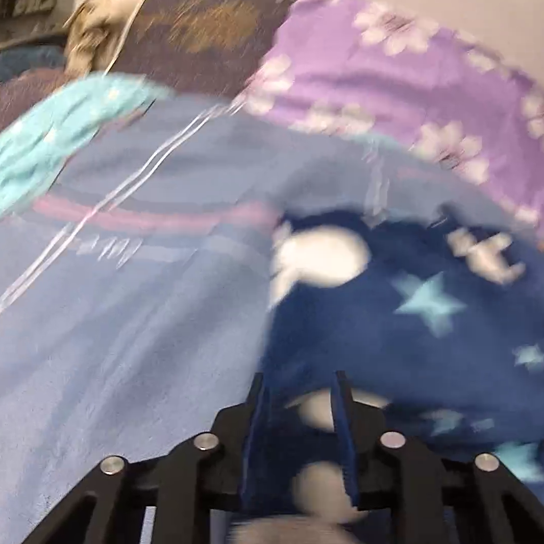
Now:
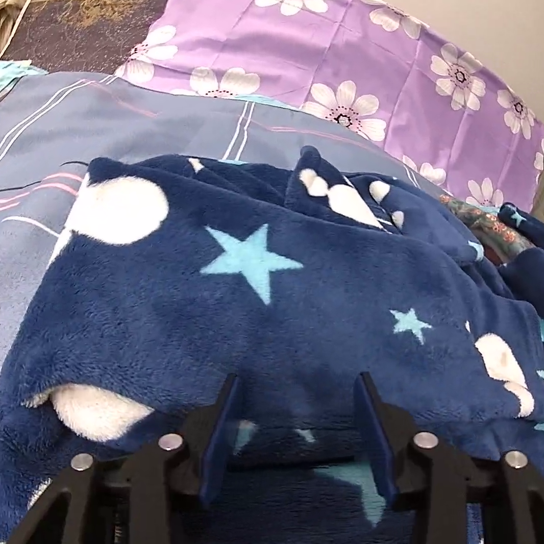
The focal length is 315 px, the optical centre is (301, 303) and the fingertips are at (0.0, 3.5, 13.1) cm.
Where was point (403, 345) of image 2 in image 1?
[529, 373]
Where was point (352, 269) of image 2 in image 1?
[496, 313]
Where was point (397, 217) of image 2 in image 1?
[519, 268]
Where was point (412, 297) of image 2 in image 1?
[535, 336]
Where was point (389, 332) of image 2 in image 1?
[519, 362]
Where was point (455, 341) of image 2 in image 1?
out of view
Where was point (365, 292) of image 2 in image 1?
[504, 330]
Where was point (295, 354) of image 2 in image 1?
[461, 375]
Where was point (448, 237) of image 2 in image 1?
out of view
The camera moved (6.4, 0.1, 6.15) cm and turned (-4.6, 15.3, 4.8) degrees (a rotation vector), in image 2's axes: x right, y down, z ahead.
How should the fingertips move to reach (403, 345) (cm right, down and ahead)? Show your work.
In image 1: (529, 373)
Lens distortion: too large to triangulate
Depth: about 16.1 cm
Right of the camera: about 5.5 cm
Down from the camera: about 2.2 cm
Offset = (right, down, depth) - fingertips = (5.5, 2.2, 16.1) - (0.0, 3.5, 13.1) = (5.5, -1.3, 3.0) cm
Would the fingertips close on that exact spot? no
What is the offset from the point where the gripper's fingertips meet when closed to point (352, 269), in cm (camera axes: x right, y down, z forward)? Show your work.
In image 1: (496, 313)
Lens distortion: too large to triangulate
Depth: about 18.1 cm
Right of the camera = (x - centre x) * depth / focal length = (352 - 301) * 18.1 / 315 = 2.9 cm
Down from the camera = (y - centre y) * depth / focal length = (269 - 303) * 18.1 / 315 = -2.0 cm
Offset = (right, down, depth) - fingertips = (2.9, -2.0, 18.1) - (0.0, 3.5, 13.1) = (2.9, -5.5, 5.0) cm
Would the fingertips close on that exact spot? no
